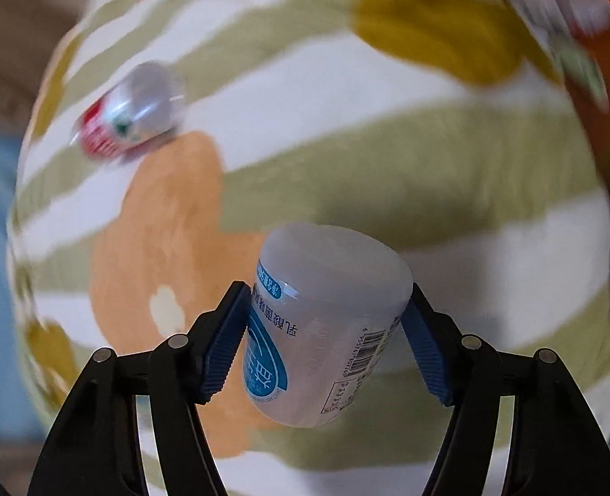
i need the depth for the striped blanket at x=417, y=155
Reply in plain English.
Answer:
The striped blanket at x=417, y=155 lies at roughly 12.9 cm from the camera.
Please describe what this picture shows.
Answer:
The picture shows a black two-jawed gripper around a whitish container with blue markings, above a patterned cloth on which a smaller item with a red portion also lies.
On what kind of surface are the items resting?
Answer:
They are on a fabric surface with a pattern of stripes and large rounded motifs.
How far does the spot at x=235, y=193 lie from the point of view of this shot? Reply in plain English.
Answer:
The z-distance from the camera to the spot at x=235, y=193 is 17.3 cm.
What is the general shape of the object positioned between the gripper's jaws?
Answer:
The object is roughly cylindrical with rounded edges.
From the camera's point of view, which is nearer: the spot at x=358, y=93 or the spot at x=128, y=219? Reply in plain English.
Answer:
Of the two, the spot at x=358, y=93 and the spot at x=128, y=219, the one nearest the camera is the spot at x=358, y=93.
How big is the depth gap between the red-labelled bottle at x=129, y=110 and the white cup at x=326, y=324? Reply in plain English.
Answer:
From the camera, the red-labelled bottle at x=129, y=110 is more distant than the white cup at x=326, y=324 by 7.7 cm.
